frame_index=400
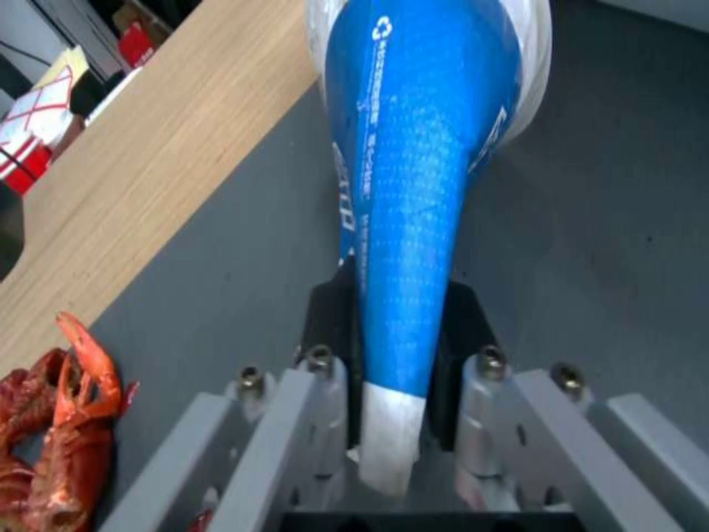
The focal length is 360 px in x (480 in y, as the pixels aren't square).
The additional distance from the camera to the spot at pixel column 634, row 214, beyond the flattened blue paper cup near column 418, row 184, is 46 millimeters.
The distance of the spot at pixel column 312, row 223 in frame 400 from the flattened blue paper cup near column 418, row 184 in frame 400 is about 118 millimeters.
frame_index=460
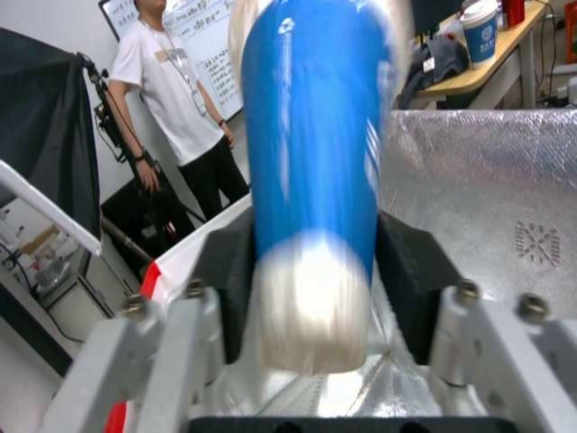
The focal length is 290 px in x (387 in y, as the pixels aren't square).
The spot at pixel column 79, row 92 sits 1014 millimeters from the camera.
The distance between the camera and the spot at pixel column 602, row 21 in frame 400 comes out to 171 millimeters.
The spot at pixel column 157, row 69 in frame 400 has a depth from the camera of 377 millimeters.
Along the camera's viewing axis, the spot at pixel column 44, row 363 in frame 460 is 1051 millimeters out.
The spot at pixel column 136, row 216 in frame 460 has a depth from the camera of 2320 millimeters.
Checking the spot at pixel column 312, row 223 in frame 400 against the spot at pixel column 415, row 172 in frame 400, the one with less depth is the spot at pixel column 415, row 172 in frame 400.
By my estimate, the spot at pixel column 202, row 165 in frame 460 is 1898 millimeters from the camera.
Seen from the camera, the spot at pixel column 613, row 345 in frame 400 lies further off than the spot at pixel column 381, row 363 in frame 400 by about 30 millimeters.
